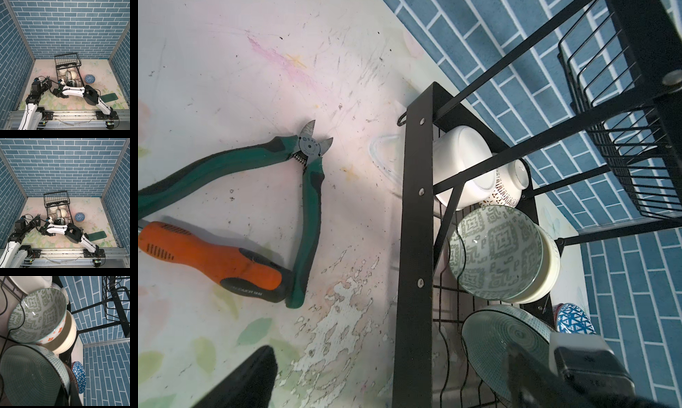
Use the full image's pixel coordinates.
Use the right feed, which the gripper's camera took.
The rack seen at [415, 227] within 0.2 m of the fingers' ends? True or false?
True

